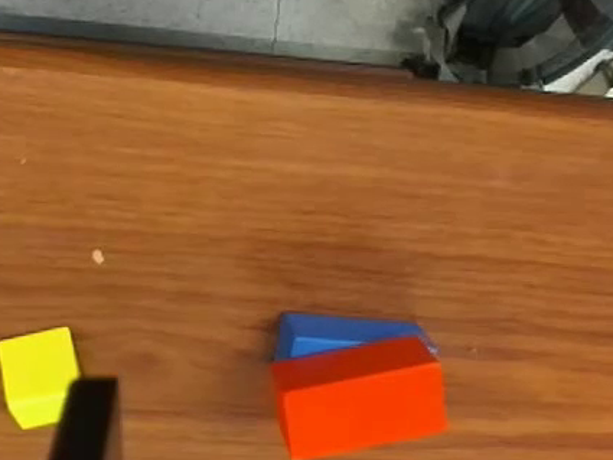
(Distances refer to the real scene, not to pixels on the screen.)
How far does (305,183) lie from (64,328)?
0.377ft

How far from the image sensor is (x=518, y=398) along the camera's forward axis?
47.5 centimetres

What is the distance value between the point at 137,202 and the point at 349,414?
0.388 feet

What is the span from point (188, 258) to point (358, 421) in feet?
0.316

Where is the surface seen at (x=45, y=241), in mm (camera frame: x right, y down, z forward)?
(-104, 5, 417)

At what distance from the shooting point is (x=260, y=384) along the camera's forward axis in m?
0.450

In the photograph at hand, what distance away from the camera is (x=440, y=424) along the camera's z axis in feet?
1.330

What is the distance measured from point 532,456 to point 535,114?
156 mm

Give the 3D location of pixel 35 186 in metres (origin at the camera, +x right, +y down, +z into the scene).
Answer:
(-0.107, -0.017, 0.411)

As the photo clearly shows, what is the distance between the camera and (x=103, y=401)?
142mm

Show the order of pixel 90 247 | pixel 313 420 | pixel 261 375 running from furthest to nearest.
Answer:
pixel 261 375, pixel 90 247, pixel 313 420

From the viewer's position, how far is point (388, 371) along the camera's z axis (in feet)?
1.304

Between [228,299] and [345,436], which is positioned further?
[228,299]

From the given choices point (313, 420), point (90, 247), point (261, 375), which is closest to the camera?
point (313, 420)

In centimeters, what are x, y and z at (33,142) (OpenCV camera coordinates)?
(-10.6, -3.4, 40.6)

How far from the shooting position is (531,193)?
0.450 m

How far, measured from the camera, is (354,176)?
0.434m

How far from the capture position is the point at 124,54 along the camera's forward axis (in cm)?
41.3

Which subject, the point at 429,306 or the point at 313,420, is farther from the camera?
the point at 429,306

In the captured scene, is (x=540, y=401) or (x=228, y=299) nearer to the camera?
(x=228, y=299)

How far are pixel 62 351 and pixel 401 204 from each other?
5.96 inches

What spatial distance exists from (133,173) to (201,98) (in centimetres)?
4.0

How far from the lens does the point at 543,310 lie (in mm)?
465
